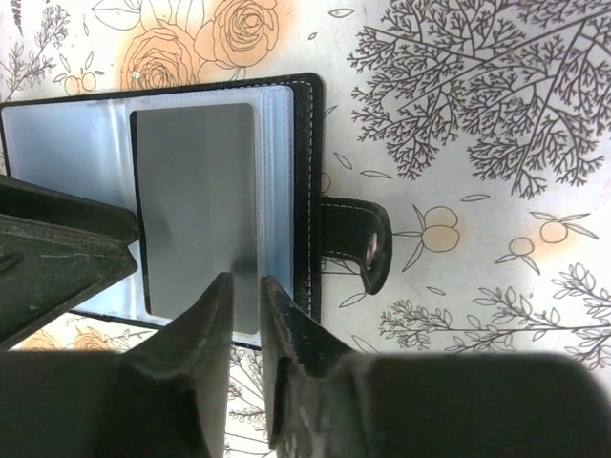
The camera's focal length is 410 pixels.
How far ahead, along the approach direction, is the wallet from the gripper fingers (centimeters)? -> 4.1
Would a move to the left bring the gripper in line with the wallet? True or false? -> true
